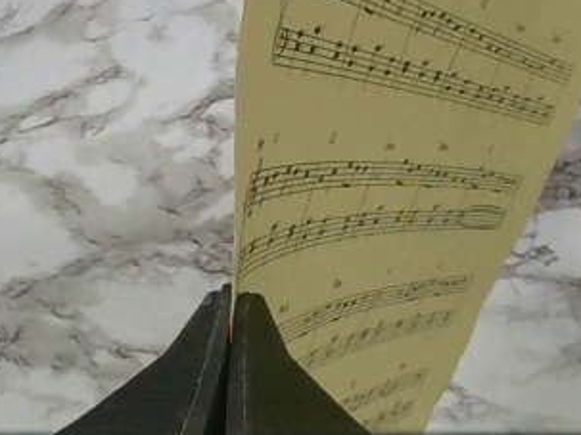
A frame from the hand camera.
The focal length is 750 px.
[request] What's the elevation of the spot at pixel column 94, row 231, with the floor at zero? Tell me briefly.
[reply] It's 0.0 cm up.
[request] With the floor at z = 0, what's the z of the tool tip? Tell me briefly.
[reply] The tips are 26.3 cm up.
